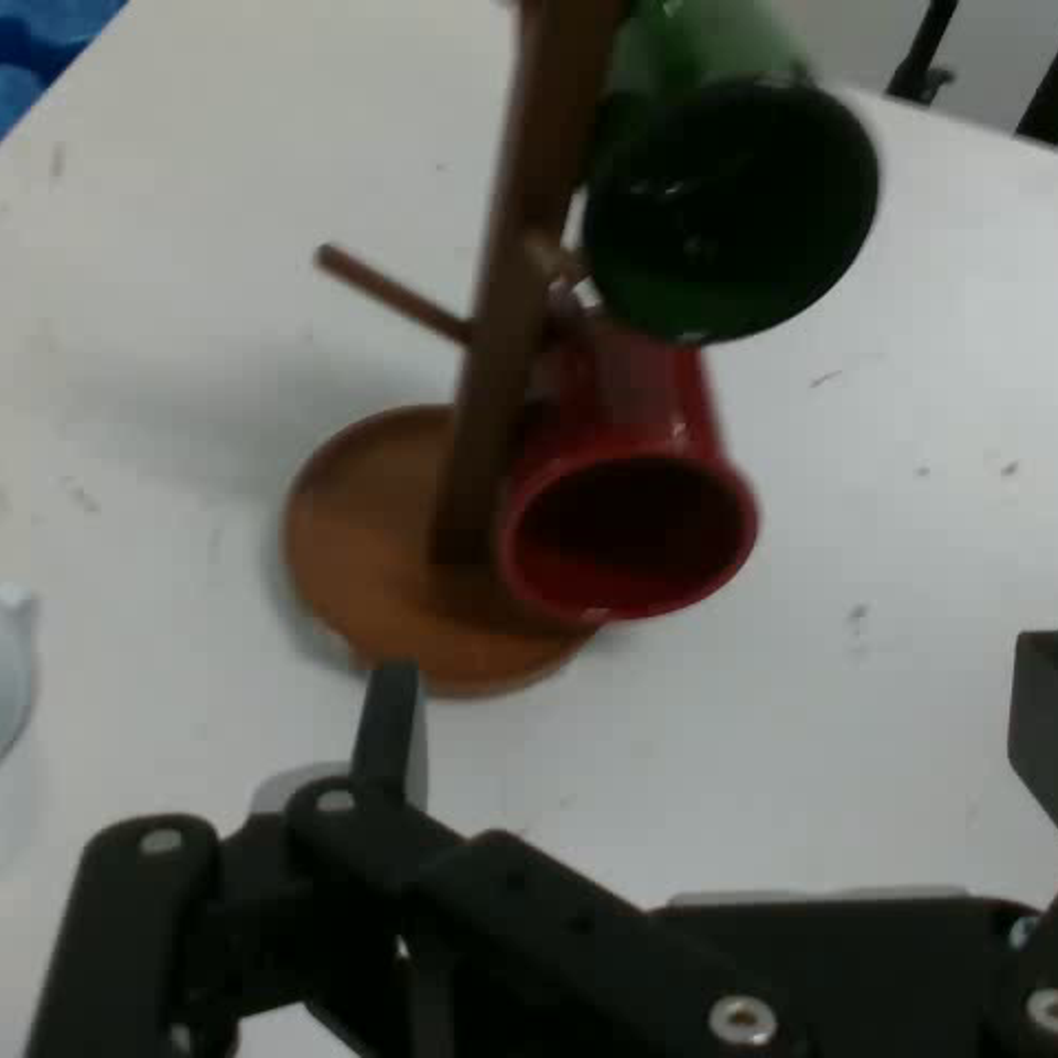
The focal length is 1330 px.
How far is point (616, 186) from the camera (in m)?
0.39
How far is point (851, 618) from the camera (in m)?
0.60
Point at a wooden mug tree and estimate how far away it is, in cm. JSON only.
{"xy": [389, 519], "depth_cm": 56.8}
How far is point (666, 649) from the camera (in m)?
0.57
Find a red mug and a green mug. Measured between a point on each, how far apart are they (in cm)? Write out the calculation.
Red mug: pixel (629, 519), depth ≈ 55.2 cm
Green mug: pixel (732, 177), depth ≈ 40.2 cm
Offset in the image plane ≈ 10.3 cm
Depth offset = 55.2 - 40.2 = 15.0 cm
Total distance = √(offset in the image plane² + depth offset²) = √(10.3² + 15.0²) = 18.2 cm
